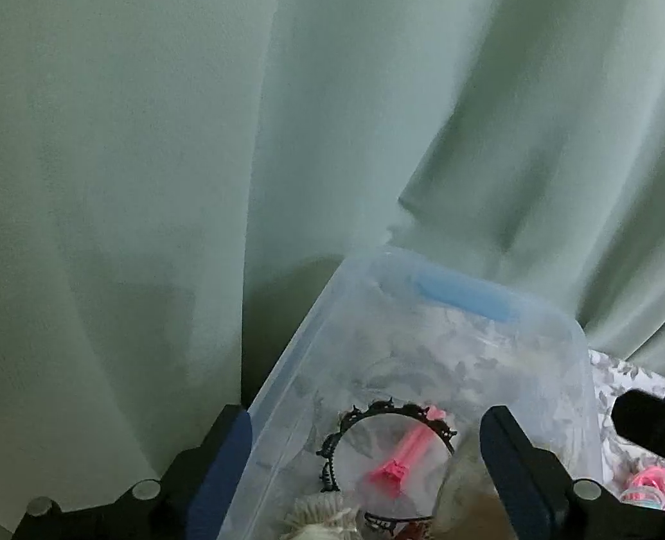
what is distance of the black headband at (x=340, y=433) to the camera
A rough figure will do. 351 millimetres.
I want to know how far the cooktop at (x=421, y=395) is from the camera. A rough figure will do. No cooktop in view, so I can't say.
